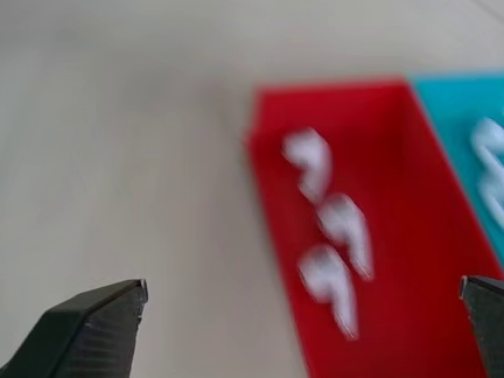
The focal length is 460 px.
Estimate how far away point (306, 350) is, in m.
0.21
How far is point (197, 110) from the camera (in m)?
0.26
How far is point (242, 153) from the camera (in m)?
0.25
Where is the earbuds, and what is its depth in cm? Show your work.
Position in the image: (323, 273)
Opposite edges: (311, 251), (356, 330)
Size in pixels = sqrt((356 - 311)**2 + (330 - 251)**2) = 91 px
Physical size ~ 4.5 cm
Distance = focal length * physical size / size in pixels = 460 * 4.5 / 91 = 22.7 cm
